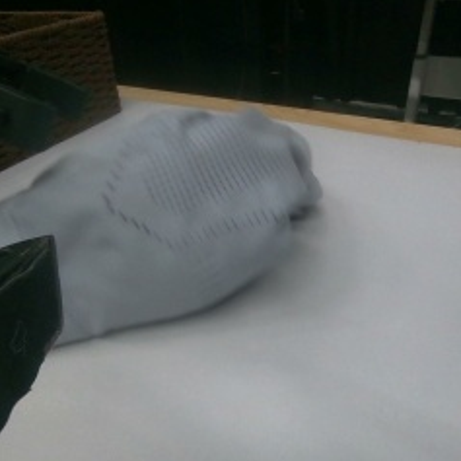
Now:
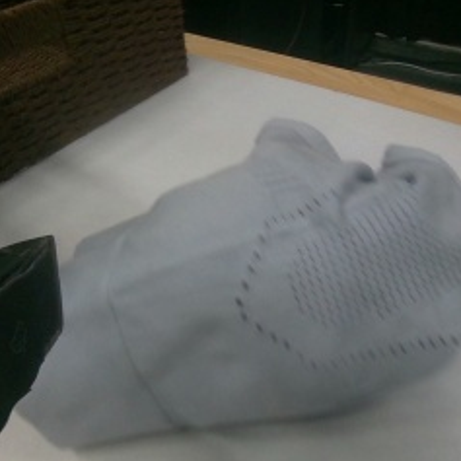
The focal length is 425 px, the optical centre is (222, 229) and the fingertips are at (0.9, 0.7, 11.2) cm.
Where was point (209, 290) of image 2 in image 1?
[83, 191]
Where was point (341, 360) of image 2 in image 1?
[190, 238]
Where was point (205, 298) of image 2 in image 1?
[80, 197]
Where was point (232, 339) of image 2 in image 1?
[103, 228]
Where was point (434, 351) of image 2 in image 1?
[260, 224]
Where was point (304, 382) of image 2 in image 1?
[164, 259]
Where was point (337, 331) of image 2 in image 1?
[183, 214]
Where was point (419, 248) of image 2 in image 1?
[241, 152]
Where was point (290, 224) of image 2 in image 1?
[145, 142]
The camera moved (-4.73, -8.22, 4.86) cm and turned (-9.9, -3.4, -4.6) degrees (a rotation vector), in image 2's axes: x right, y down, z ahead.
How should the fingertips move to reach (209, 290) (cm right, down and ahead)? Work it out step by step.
Same point in image 1: (83, 191)
Lens distortion: small
Corrected for the turn = (83, 191) rotated by (9.9, 3.4, 4.6) degrees = (113, 106)
Parallax in y = 106 − 290 = -184 px
Pixels from centre = 106 − 229 = -123 px
Depth = (focal length × move down − pixels from centre × move ahead) / parallax = (425 × (-8.22) − (-123) × 4.86) / (-184) = (-3493.5 − (-597.78)) / (-184) = -2895.72 / (-184) = 15.7 cm
Right of the camera = (x − centre x) × depth / focal length = (209 − 222) × 15.7 / 425 = -0.5 cm
Down from the camera = (y − centre y) × depth / focal length = (290 − 229) × 15.7 / 425 = 2.3 cm
From the fingertips = (right, down, depth) − fingertips = (-0.5, 2.3, 15.7) − (0.9, 0.7, 11.2) = (-1.4, 1.6, 4.5) cm
Is that point where the fingertips would close? no
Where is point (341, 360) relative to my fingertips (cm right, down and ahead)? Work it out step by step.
Same point in image 1: (190, 238)
Lens distortion: small
Corrected for the turn = (190, 238) rotated by (9.9, 3.4, 4.6) degrees = (217, 163)
Parallax in y = 163 − 360 = -197 px
Pixels from centre = 163 − 229 = -66 px
Depth = (focal length × move down − pixels from centre × move ahead) / parallax = (425 × (-8.22) − (-66) × 4.86) / (-197) = (-3493.5 − (-320.76)) / (-197) = -3172.74 / (-197) = 16.1 cm
Right of the camera = (x − centre x) × depth / focal length = (341 − 222) × 16.1 / 425 = 4.5 cm
Down from the camera = (y − centre y) × depth / focal length = (360 − 229) × 16.1 / 425 = 5.0 cm
From the fingertips = (right, down, depth) − fingertips = (4.5, 5.0, 16.1) − (0.9, 0.7, 11.2) = (3.6, 4.3, 4.9) cm
Is that point where the fingertips would close? no
